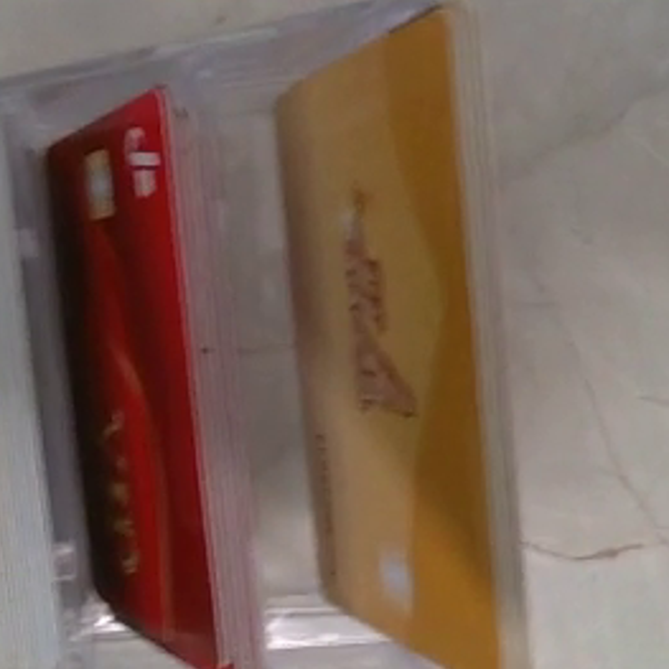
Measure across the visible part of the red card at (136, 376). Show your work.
Actual span ≈ 8.8 cm
Edge pixels: (98, 121), (178, 657)
Span in pixels = sqrt((178 - 98)^2 + (657 - 121)^2) = 542 px
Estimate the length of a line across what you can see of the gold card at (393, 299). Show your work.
Actual span ≈ 8.4 cm
Edge pixels: (369, 43), (428, 656)
Span in pixels = sqrt((428 - 369)^2 + (656 - 43)^2) = 616 px
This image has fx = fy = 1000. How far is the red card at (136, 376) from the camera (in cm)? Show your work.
Distance = focal length * actual span / span in pixels = 1000 * 8.8 / 542 = 16.2 cm
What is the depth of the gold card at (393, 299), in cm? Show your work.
Distance = focal length * actual span / span in pixels = 1000 * 8.4 / 616 = 13.6 cm
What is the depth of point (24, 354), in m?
0.16
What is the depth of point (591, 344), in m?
0.19
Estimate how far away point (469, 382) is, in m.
0.12
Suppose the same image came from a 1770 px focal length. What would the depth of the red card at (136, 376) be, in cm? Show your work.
Distance = focal length * actual span / span in pixels = 1770 * 8.8 / 542 = 28.7 cm
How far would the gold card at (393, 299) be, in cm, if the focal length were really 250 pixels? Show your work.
Distance = focal length * actual span / span in pixels = 250 * 8.4 / 616 = 3.4 cm
